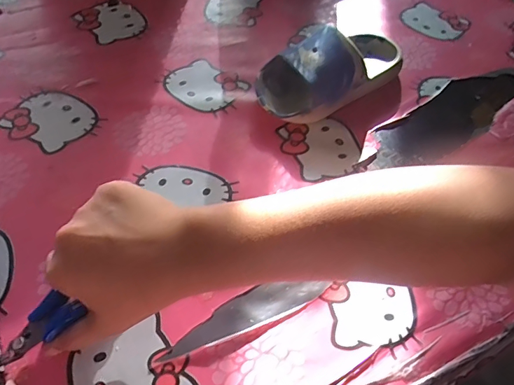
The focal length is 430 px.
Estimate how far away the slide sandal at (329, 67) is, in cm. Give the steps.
Opposite edges: (262, 107), (386, 37)
Real span ≈ 14.7 cm
Apparent span = sqrt((386 - 262)^2 + (107 - 37)^2) = 142 px
Distance = focal length * real span / apparent span = 430 * 14.7 / 142 = 44.5 cm
